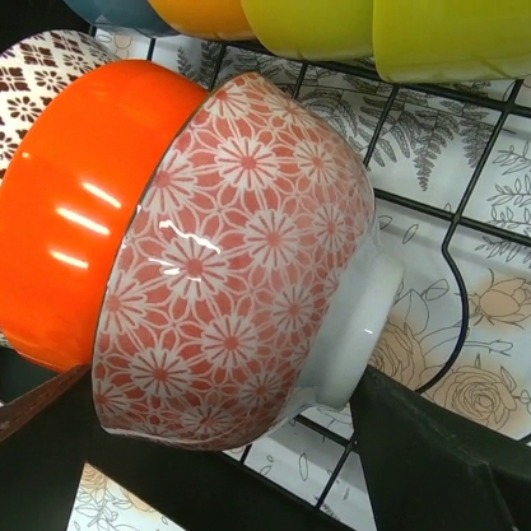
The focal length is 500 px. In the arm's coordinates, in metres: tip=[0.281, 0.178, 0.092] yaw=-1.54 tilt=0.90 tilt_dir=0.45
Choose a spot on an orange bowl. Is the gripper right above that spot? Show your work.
Orange bowl: pixel (83, 166)
Spot straight below the gripper: (222, 375)
Gap right in the image ≈ -0.023 m
Gap up in the image ≈ 0.058 m
Image right, in the arm's axes = (cos(yaw), sin(yaw)) = (cos(-1.54), sin(-1.54)) = (0.031, -1.000)
Image up, in the arm's axes = (-sin(yaw), cos(yaw)) = (1.000, 0.031)
Move = gap right · image right + gap up · image up = -0.023 · (0.031, -1.000) + 0.058 · (1.000, 0.031) = (0.057, 0.025) m
Target = tip + move = (0.281, 0.178) + (0.057, 0.025) = (0.338, 0.203) m
Distance to move = √(0.057² + 0.025²) = 0.062 m
Lined up (within 0.02 m)? 0.062 ≥ 0.02, so no
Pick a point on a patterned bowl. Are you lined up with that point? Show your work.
Patterned bowl: pixel (15, 88)
Spot straight below the gripper: (222, 375)
Gap right in the image ≈ -0.046 m
Gap up in the image ≈ 0.080 m
Image right, in the arm's axes = (cos(yaw), sin(yaw)) = (cos(-1.54), sin(-1.54)) = (0.031, -1.000)
Image up, in the arm's axes = (-sin(yaw), cos(yaw)) = (1.000, 0.031)
Move = gap right · image right + gap up · image up = -0.046 · (0.031, -1.000) + 0.080 · (1.000, 0.031) = (0.079, 0.048) m
Target = tip + move = (0.281, 0.178) + (0.079, 0.048) = (0.360, 0.226) m
Distance to move = √(0.079² + 0.048²) = 0.092 m
Lined up (within 0.02 m)? 0.092 ≥ 0.02, so no
